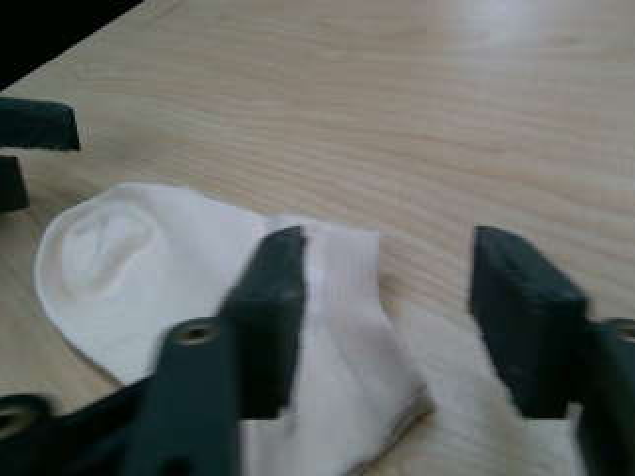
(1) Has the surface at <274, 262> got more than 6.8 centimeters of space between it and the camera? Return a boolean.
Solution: true
